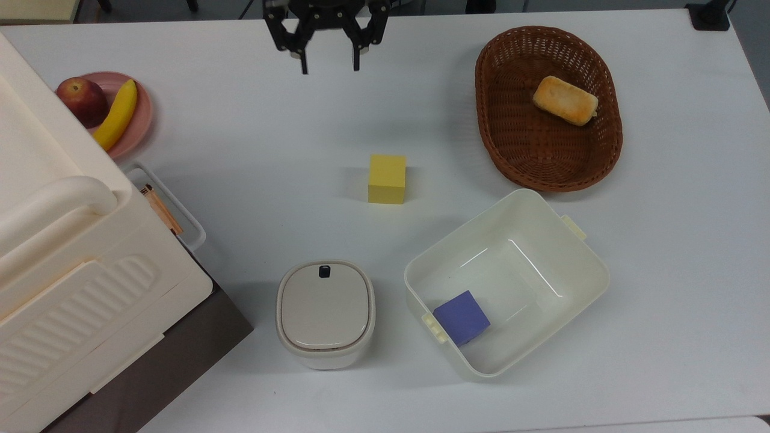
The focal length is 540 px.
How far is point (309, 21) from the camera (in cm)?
58.3
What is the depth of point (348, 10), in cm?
58.7
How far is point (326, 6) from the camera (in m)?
0.546
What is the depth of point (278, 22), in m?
0.590
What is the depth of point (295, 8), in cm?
57.5
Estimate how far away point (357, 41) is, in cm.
62.8
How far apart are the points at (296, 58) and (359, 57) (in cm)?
7.6
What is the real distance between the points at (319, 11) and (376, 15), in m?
0.064
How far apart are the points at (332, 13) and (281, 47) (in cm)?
7.4
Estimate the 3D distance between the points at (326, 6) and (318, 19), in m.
0.038
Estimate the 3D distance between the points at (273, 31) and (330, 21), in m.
0.065
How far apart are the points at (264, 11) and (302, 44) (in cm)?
6.1
